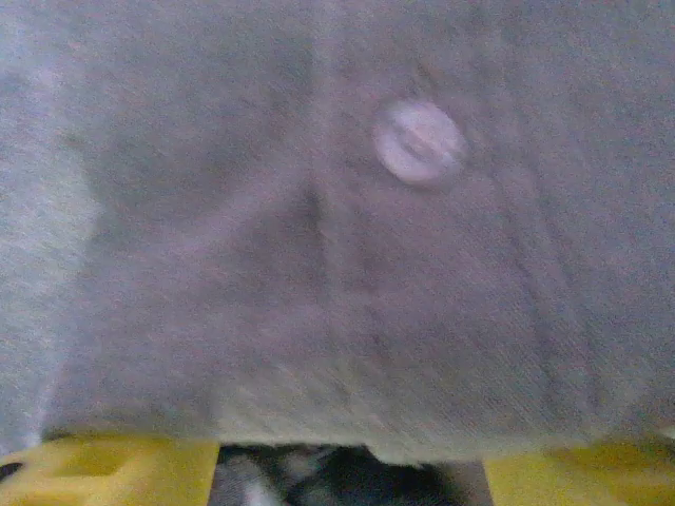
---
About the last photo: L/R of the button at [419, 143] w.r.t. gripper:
right
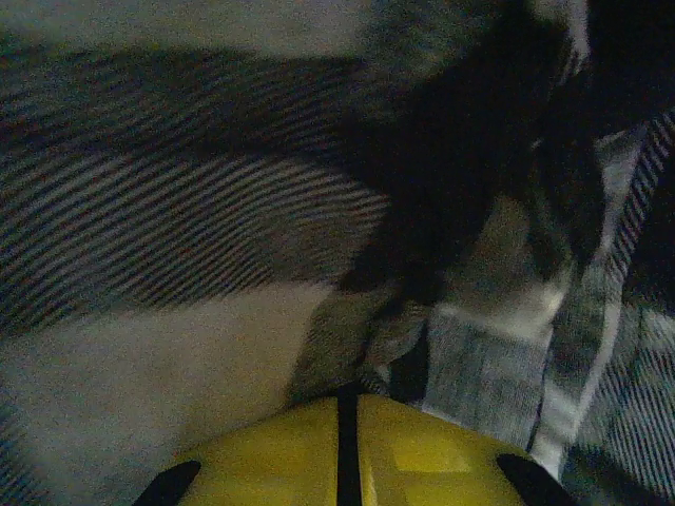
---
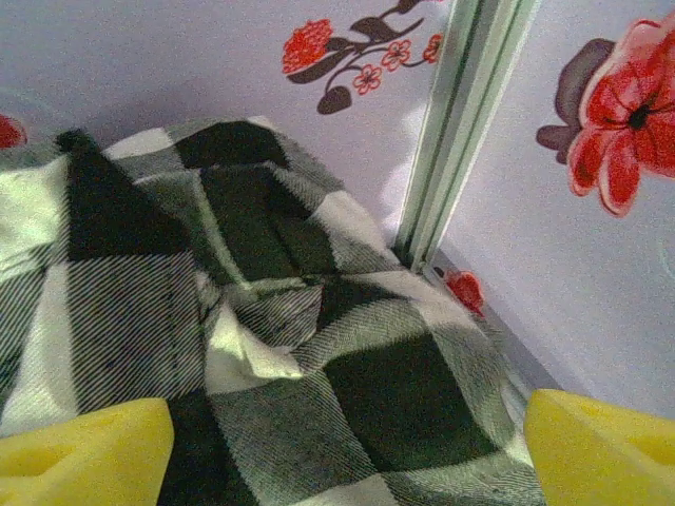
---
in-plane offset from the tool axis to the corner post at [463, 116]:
8 centimetres right and 4 centimetres up
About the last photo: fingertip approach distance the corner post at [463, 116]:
23 centimetres
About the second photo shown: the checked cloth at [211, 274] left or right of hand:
left
